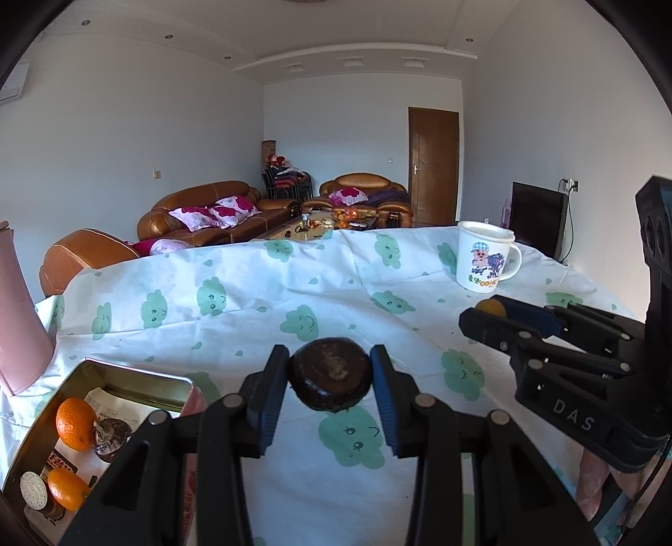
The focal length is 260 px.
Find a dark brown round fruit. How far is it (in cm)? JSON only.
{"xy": [330, 370], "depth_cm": 10.6}
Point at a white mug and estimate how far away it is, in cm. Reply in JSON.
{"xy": [484, 245], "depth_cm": 32.3}
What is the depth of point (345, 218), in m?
2.158
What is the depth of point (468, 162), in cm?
334.7
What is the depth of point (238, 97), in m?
3.145
